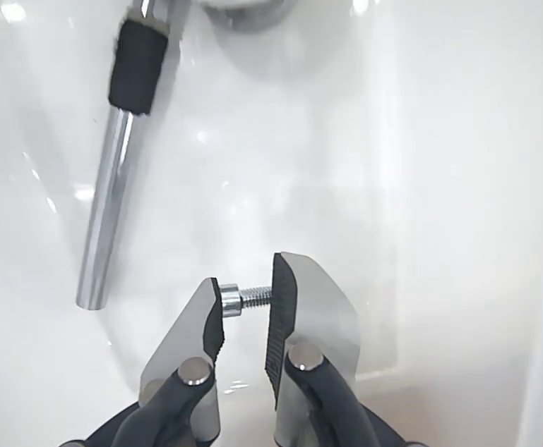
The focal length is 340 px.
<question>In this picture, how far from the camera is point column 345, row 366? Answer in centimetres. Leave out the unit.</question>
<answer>9.0</answer>
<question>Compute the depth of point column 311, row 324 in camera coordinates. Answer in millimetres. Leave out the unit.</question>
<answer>94</answer>
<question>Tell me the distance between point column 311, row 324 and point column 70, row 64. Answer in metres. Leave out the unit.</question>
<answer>0.165</answer>
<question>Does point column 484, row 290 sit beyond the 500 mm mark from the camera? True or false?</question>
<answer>False.</answer>
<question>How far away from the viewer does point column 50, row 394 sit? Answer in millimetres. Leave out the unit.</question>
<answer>214</answer>
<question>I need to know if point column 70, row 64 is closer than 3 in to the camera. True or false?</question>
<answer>False.</answer>
